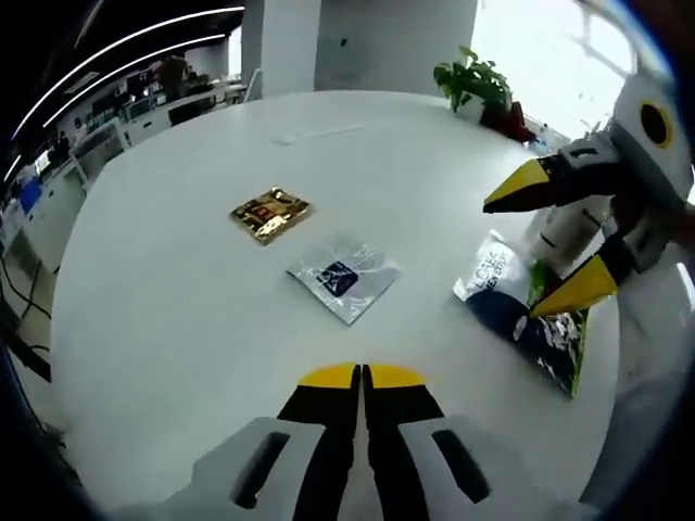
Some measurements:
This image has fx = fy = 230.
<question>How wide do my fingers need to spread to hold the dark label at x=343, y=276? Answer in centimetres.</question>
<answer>roughly 2.4 cm</answer>
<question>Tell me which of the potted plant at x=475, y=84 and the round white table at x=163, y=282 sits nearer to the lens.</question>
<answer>the round white table</answer>
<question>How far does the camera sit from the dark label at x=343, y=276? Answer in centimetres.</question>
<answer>roughly 16.5 cm</answer>
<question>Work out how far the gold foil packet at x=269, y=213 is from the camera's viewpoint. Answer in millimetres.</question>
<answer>roughly 204 mm</answer>
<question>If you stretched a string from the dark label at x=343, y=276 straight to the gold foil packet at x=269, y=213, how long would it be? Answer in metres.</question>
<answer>roughly 0.098 m</answer>
